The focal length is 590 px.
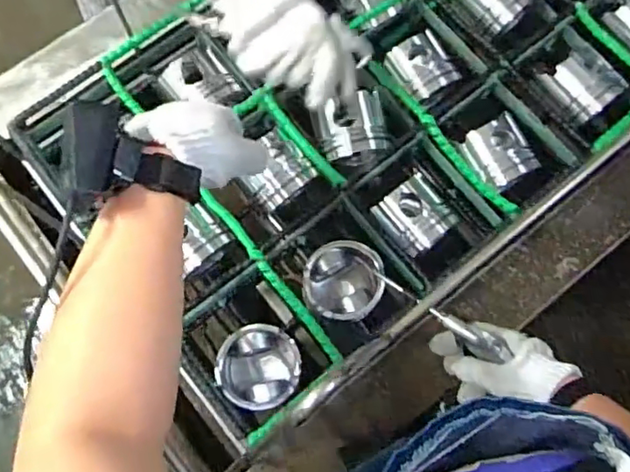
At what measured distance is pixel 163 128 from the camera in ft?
1.380

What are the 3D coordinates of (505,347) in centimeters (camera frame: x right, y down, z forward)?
(19.9, 11.6, 61.4)

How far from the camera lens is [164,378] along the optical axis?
38.5 cm

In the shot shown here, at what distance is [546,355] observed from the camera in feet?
1.985

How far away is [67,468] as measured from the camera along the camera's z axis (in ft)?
1.081

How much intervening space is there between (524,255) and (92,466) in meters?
0.567

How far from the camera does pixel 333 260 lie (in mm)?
703

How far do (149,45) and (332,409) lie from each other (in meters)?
0.506

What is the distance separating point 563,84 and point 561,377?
400 mm

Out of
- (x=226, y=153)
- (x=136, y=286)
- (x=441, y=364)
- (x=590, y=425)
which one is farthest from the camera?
(x=441, y=364)

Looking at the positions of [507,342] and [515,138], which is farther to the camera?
[515,138]

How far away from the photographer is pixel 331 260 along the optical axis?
70.4 centimetres

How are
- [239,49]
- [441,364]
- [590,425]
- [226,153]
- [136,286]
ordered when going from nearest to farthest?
1. [590,425]
2. [136,286]
3. [226,153]
4. [239,49]
5. [441,364]

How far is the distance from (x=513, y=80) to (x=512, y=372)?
382 millimetres

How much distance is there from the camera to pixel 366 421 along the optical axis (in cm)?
68.3

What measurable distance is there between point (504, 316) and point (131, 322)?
1.605 ft

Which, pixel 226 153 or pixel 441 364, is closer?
pixel 226 153

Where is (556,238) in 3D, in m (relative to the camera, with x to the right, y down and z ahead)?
(0.305, 0.003, 0.743)

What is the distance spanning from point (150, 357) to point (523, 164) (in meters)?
0.531

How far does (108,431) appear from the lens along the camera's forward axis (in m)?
0.346

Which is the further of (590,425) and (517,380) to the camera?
(517,380)

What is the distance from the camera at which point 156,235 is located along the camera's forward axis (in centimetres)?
40.1

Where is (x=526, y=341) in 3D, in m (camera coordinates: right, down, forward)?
(0.223, 0.111, 0.621)
